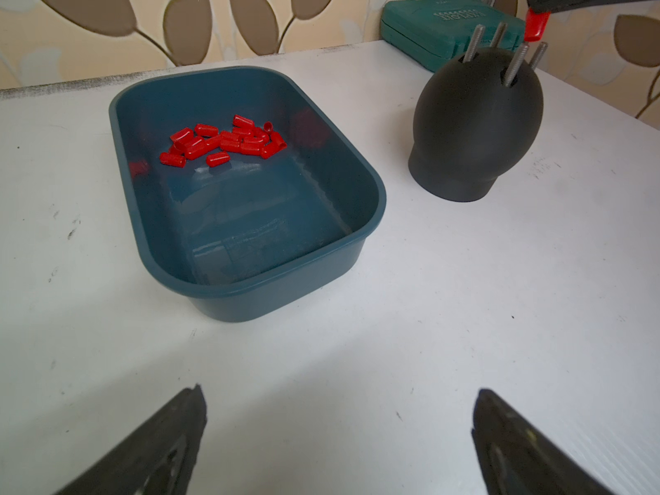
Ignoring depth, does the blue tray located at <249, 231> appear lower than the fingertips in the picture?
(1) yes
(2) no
2
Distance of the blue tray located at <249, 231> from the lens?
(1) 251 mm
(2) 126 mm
1
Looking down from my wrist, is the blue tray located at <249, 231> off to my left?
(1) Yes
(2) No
1
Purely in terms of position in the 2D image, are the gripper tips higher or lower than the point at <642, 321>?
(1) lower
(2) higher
1
